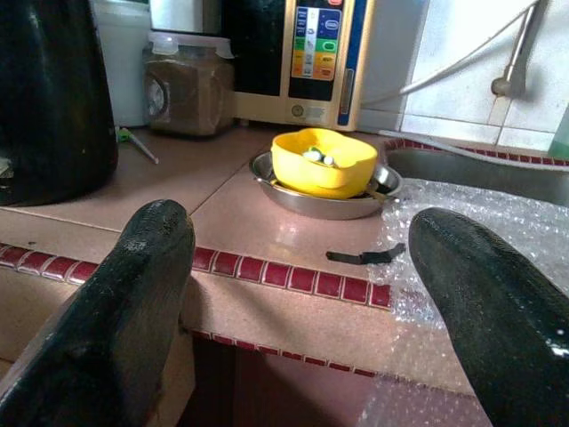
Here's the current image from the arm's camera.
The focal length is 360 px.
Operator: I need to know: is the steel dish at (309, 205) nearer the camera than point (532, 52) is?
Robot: yes
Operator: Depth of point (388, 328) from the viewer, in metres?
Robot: 0.250 metres
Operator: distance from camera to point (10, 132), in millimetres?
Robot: 282 millimetres
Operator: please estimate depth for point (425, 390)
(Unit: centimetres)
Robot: 27.1 centimetres
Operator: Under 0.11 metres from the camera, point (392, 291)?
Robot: no
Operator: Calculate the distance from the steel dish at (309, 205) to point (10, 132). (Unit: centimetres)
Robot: 25.2 centimetres
